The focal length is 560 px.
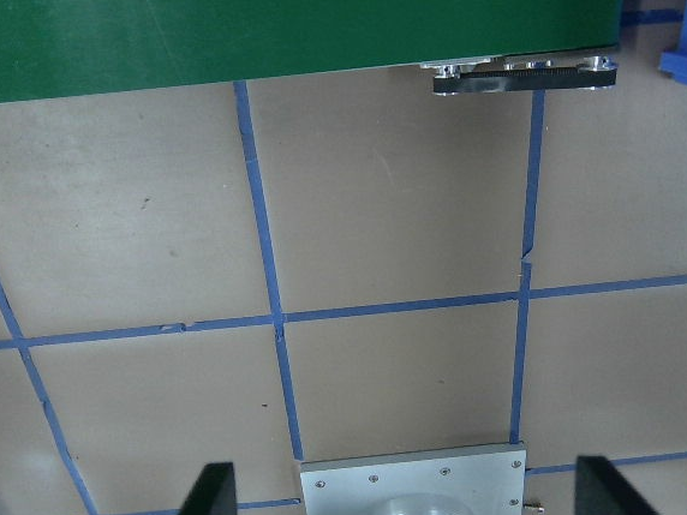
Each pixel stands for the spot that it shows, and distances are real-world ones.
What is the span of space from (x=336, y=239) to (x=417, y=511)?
0.342m

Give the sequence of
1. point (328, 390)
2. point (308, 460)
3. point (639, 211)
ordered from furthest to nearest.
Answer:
point (308, 460) → point (328, 390) → point (639, 211)

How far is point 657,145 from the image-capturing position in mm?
469

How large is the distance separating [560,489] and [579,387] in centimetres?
15.3

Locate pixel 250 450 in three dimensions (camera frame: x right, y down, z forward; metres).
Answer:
(-0.101, 0.210, 0.606)

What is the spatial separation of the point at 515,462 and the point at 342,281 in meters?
0.298

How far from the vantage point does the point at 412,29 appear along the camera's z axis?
0.360 m

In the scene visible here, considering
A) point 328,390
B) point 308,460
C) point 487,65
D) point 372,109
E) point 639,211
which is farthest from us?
point 308,460

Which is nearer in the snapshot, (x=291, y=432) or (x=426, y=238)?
(x=426, y=238)

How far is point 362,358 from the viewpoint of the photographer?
1.827 ft

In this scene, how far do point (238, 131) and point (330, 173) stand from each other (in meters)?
0.082

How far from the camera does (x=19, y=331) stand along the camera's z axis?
1.747 feet

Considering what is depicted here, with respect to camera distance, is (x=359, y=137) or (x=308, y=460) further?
(x=308, y=460)

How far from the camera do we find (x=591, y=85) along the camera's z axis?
381 mm

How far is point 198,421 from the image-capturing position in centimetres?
58.6

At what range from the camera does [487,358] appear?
0.561m

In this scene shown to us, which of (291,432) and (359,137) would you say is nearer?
(359,137)

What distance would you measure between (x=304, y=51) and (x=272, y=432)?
399 millimetres

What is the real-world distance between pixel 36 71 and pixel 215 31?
118 millimetres

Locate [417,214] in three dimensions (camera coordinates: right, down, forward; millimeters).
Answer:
(65, -38, 491)

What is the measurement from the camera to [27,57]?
36.0cm

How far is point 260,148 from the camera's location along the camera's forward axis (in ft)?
1.517

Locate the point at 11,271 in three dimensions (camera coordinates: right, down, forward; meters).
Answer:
(-0.296, 0.013, 0.505)
